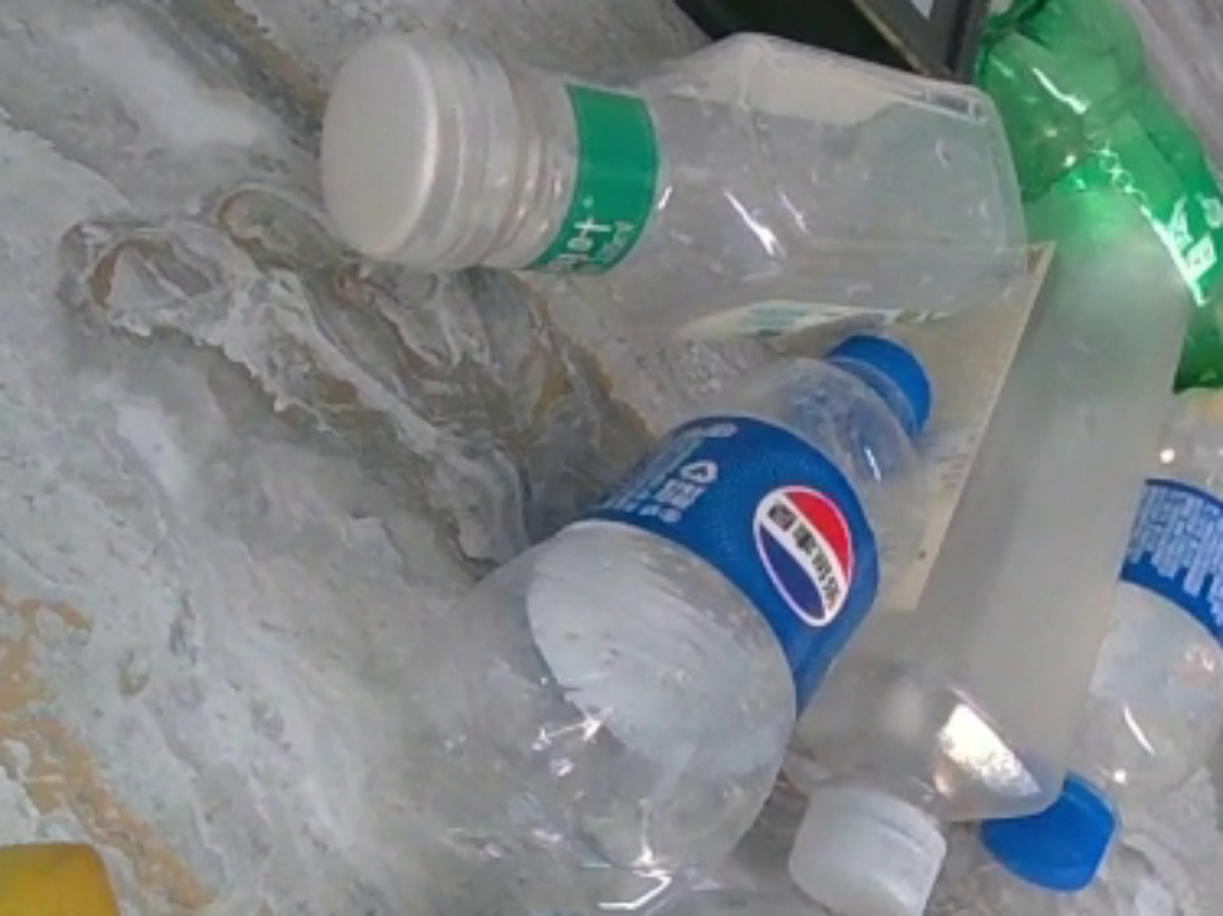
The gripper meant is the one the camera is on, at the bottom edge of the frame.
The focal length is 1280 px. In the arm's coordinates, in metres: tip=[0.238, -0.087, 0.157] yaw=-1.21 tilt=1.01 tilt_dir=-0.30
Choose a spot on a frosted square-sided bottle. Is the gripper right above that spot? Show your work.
Frosted square-sided bottle: pixel (771, 184)
Going straight down, the gripper lands at: (76, 849)
Offset right in the picture ≈ 0.093 m
Offset up in the picture ≈ 0.125 m
Picture right, in the arm's axes = (cos(yaw), sin(yaw)) = (cos(-1.21), sin(-1.21)) = (0.353, -0.936)
Picture up, in the arm's axes = (-sin(yaw), cos(yaw)) = (0.936, 0.353)
Move = offset right · picture right + offset up · picture up = 0.093 · (0.353, -0.936) + 0.125 · (0.936, 0.353) = (0.150, -0.043) m
Target = tip + move = (0.238, -0.087) + (0.150, -0.043) = (0.388, -0.130) m
Length of the move = √(0.150² + (-0.043)²) = 0.156 m
Lined up (within 0.02 m)? 0.156 ≥ 0.02, so no
